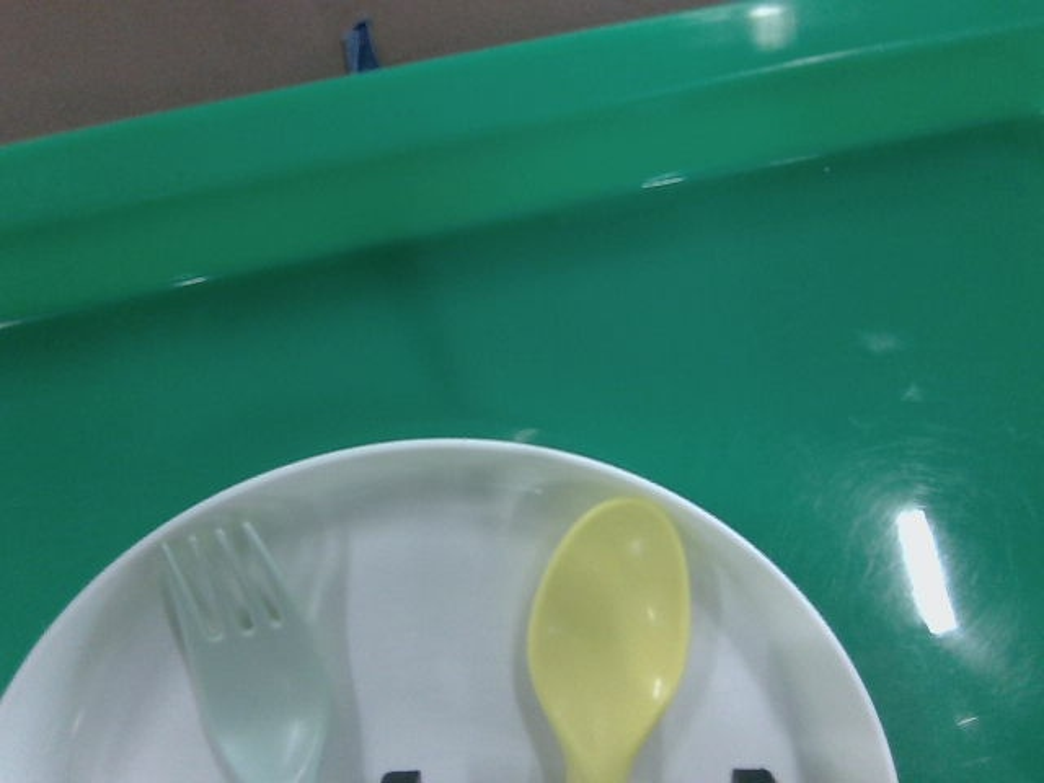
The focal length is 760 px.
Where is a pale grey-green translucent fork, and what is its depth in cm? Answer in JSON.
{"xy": [255, 667], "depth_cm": 15.9}
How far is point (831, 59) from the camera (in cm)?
14.2
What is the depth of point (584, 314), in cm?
17.0
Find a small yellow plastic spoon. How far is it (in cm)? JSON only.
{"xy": [607, 651], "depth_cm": 16.1}
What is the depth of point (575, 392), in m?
0.171
